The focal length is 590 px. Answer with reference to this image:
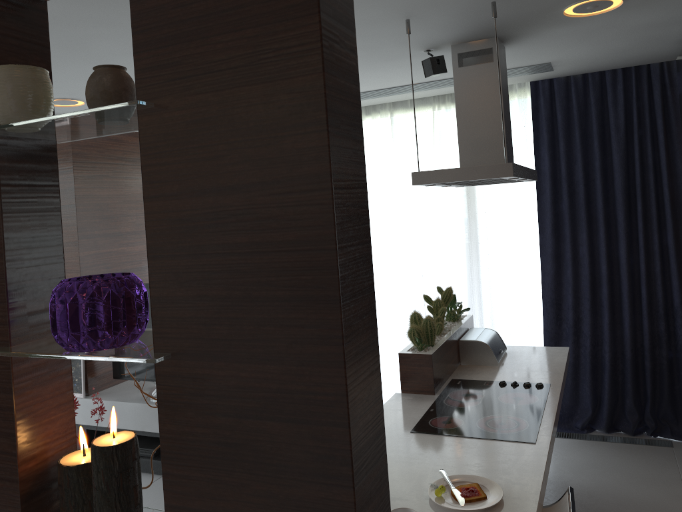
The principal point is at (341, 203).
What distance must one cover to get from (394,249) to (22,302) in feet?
13.2

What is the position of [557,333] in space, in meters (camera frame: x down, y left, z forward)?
(0.95, -1.59, 4.31)

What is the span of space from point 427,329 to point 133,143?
3.03 metres

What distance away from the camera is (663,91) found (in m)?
4.04

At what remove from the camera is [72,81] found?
11.0ft

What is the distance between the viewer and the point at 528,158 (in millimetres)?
4369

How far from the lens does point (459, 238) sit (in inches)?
184

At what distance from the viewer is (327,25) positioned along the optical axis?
0.68 meters

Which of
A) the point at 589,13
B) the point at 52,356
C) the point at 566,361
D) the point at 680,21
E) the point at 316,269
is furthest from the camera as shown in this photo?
the point at 566,361

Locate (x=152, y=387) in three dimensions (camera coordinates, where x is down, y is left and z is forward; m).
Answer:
(1.36, 1.39, 4.36)

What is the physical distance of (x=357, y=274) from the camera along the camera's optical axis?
710 mm

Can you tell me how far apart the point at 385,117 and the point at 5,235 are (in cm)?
411

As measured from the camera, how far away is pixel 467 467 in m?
2.11

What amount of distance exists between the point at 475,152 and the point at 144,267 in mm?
3031

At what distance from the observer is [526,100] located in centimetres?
439

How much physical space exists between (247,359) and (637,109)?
4.05 m

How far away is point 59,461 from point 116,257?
3.93m

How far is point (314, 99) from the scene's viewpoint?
26.4 inches

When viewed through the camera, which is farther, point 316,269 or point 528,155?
point 528,155

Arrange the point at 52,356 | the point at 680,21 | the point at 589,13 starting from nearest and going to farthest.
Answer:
the point at 52,356 < the point at 589,13 < the point at 680,21

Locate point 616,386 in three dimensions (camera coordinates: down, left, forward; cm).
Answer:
(130, -196, 418)

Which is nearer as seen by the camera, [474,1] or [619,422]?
[474,1]

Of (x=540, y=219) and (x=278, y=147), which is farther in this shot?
(x=540, y=219)
